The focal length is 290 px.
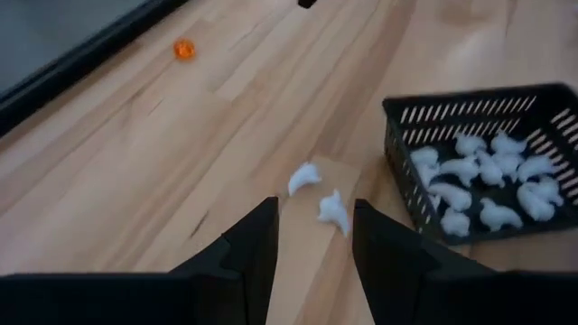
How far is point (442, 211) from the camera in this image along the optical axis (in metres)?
0.219

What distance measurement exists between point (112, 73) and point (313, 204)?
0.837ft

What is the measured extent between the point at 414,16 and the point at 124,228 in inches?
16.08

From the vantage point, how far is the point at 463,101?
227 mm

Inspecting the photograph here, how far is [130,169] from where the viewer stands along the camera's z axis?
0.241 meters

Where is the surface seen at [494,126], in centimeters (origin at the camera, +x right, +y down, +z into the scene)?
(17.7, -3.3, 25.1)

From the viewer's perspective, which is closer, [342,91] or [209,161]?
[209,161]

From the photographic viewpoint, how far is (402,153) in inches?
7.88

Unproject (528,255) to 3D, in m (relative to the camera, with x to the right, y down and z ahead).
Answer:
(0.172, 0.065, 0.210)

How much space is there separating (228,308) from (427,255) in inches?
1.74

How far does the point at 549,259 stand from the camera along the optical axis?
0.682ft

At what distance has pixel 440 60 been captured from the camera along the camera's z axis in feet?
1.086

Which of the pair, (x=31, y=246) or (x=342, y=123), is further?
(x=342, y=123)

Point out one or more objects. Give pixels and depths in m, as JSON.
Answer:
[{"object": "table", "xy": [163, 171], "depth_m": 0.240}, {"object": "white-filled tray", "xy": [470, 162], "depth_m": 0.240}]

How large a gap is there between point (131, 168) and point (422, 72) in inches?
12.00

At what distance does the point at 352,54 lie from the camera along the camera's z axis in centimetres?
33.3

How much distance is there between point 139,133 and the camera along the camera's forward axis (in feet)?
0.860

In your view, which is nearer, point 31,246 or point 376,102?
point 31,246
